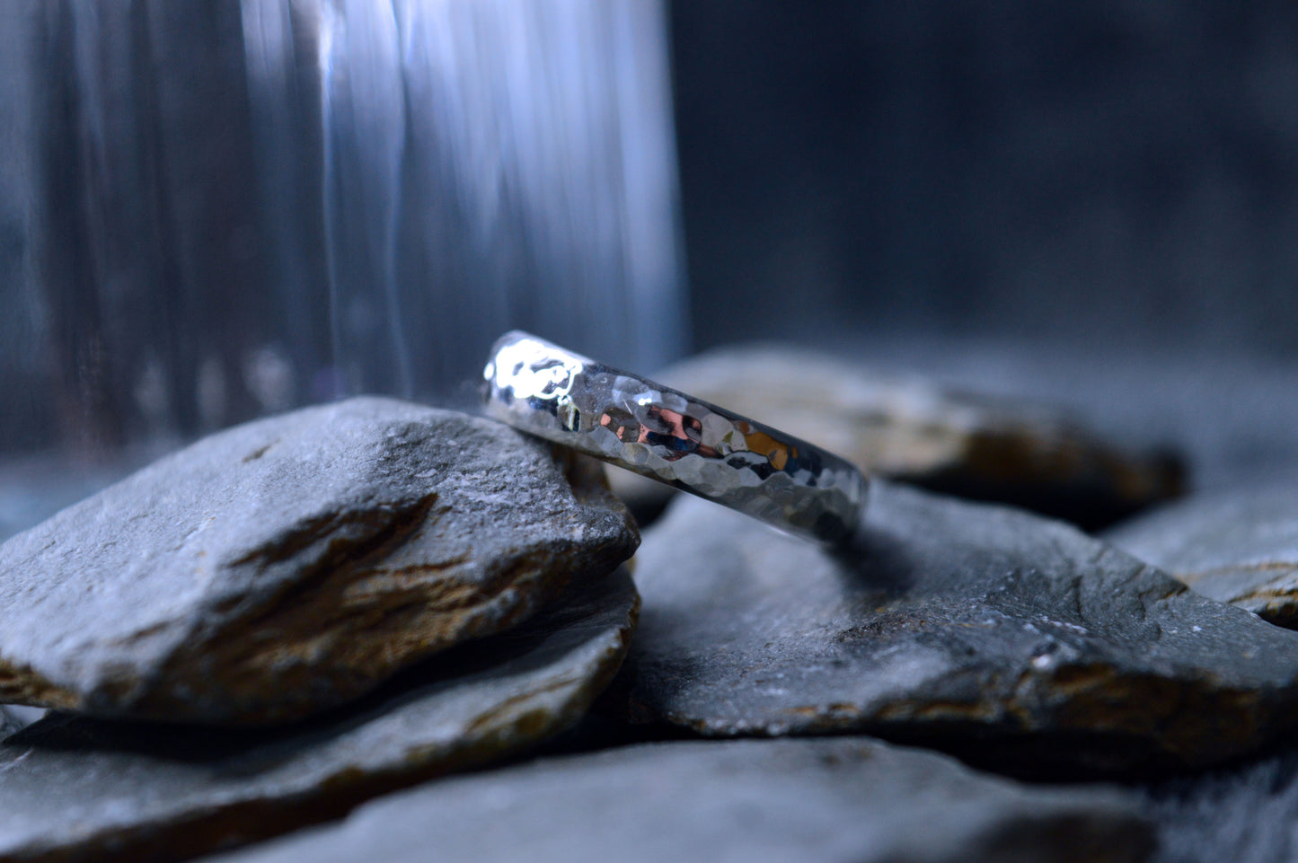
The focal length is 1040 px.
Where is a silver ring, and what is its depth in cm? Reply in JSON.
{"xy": [673, 437], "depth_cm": 4.9}
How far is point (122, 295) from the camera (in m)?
0.070
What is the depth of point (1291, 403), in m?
0.095
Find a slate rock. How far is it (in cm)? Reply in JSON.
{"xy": [926, 435], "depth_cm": 8.3}
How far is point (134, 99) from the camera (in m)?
0.068
